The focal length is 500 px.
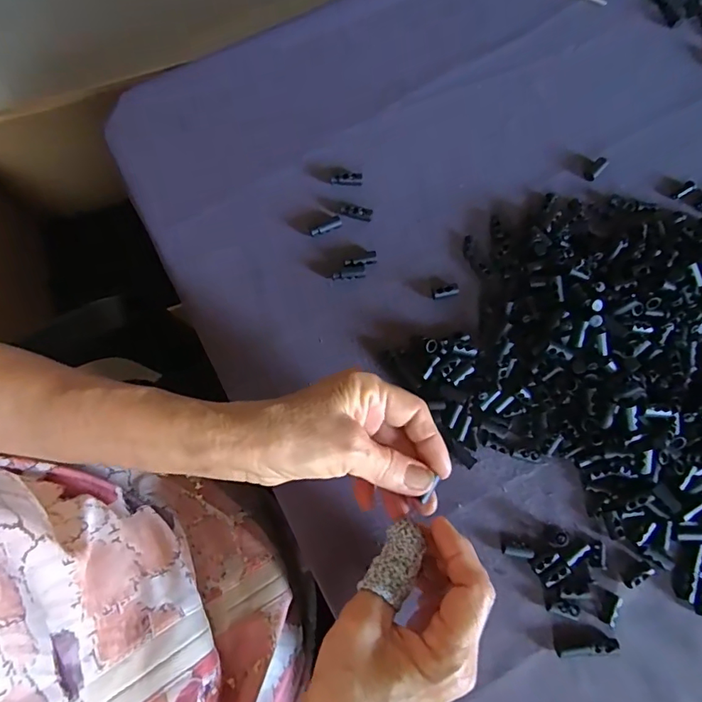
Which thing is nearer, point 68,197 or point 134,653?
point 134,653

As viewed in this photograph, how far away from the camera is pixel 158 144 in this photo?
0.391 m

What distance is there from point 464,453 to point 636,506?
110mm

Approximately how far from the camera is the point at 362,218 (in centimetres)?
37.3

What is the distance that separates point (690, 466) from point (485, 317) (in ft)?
0.519

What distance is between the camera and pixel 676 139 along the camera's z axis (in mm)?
391

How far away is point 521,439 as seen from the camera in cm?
33.0

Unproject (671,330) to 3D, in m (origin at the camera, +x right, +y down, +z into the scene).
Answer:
(0.213, -0.014, 0.332)

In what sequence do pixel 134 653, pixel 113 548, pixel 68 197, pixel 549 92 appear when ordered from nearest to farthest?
1. pixel 134 653
2. pixel 113 548
3. pixel 549 92
4. pixel 68 197

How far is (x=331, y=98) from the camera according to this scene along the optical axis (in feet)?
1.313

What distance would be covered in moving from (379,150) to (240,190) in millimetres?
113

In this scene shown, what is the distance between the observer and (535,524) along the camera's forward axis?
1.056ft

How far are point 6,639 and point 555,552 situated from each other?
0.285m

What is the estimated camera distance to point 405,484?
0.887 ft

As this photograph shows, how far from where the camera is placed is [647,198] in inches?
14.94

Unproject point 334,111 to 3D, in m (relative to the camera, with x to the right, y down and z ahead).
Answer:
(-0.013, -0.192, 0.399)

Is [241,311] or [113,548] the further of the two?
[241,311]

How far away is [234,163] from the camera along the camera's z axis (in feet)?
1.274

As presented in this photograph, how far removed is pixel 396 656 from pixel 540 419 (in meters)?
0.173

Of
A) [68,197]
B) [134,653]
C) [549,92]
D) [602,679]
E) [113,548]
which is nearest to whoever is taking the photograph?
[134,653]

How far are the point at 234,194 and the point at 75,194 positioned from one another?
24.74 inches

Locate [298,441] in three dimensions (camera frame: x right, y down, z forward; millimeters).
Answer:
(-26, 44, 245)

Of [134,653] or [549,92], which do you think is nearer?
[134,653]
